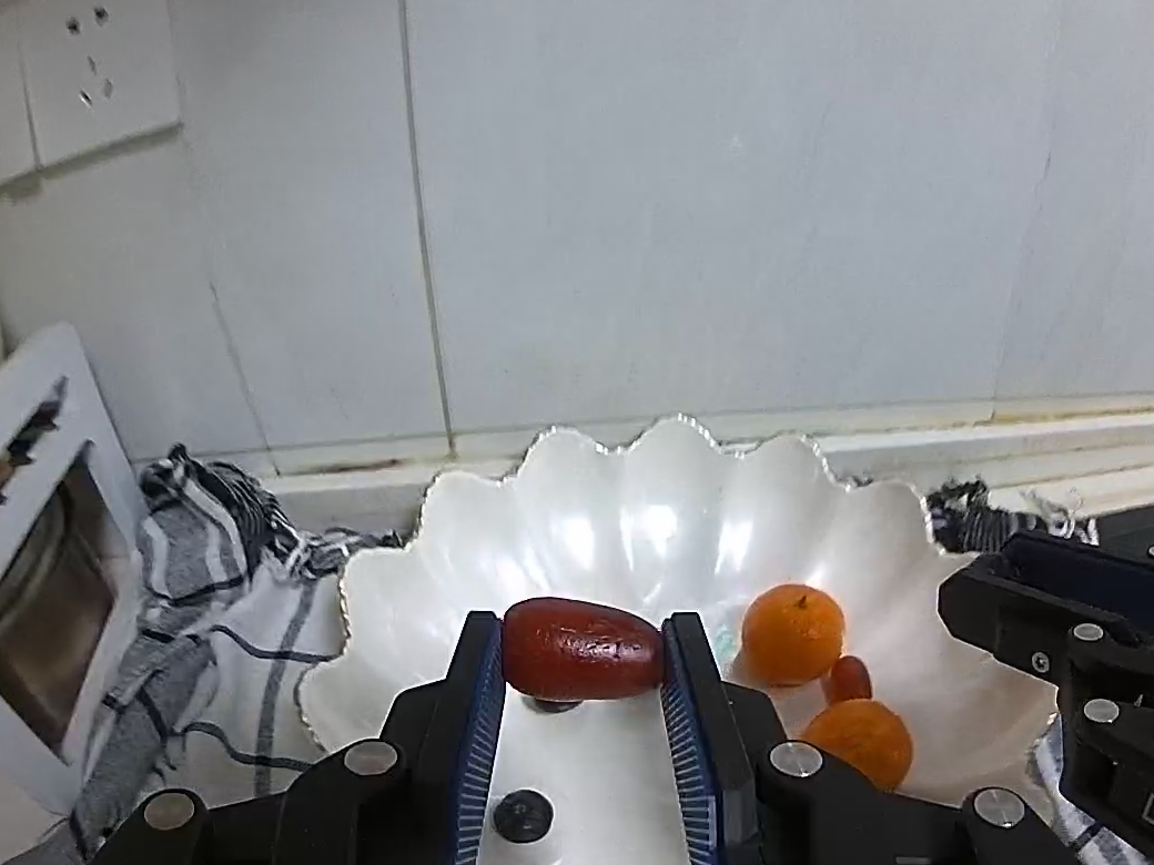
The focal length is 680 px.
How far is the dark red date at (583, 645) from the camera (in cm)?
12.2
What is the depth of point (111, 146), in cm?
24.0
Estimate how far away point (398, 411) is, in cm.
34.9
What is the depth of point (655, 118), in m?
0.273
